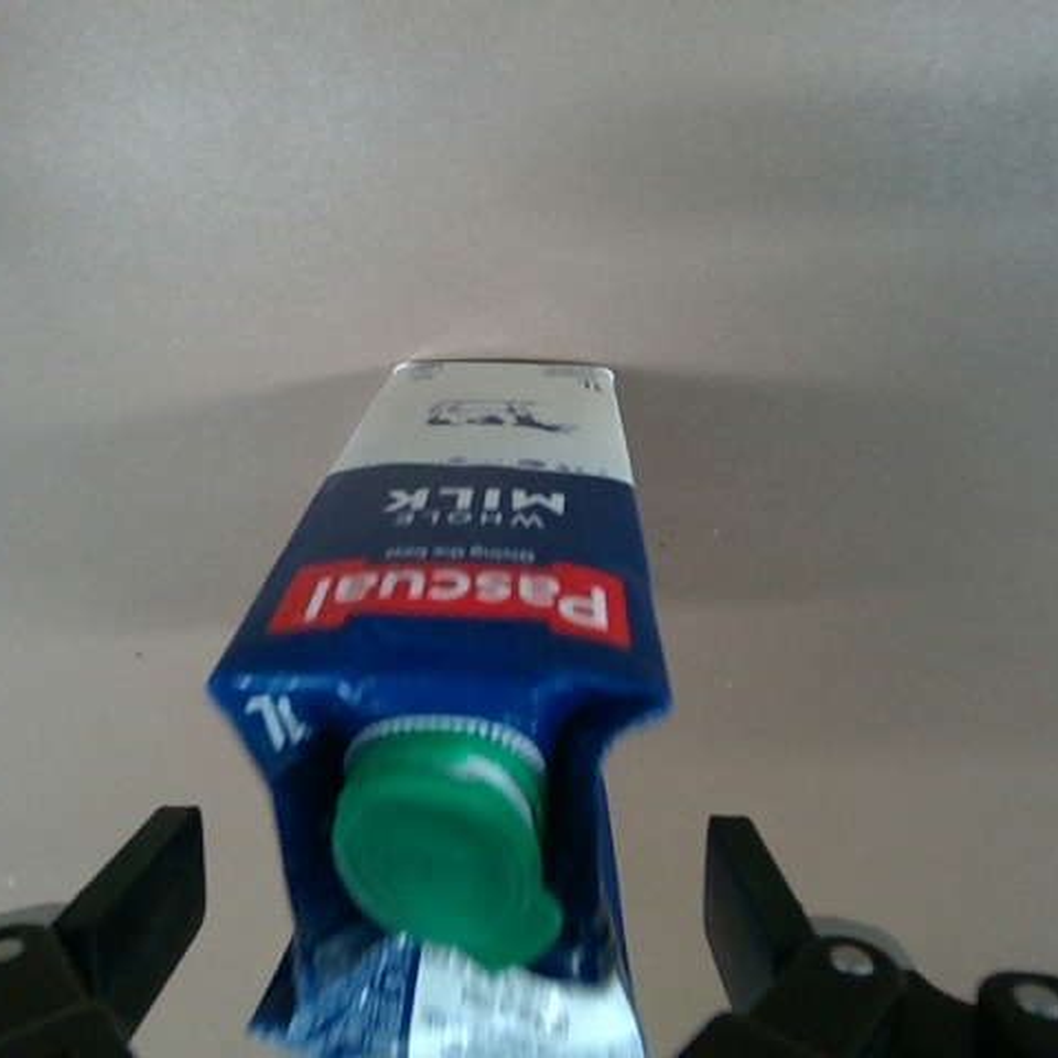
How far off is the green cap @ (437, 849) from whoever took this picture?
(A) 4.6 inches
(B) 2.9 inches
(A)
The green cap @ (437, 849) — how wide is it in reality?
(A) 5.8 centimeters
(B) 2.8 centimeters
(B)
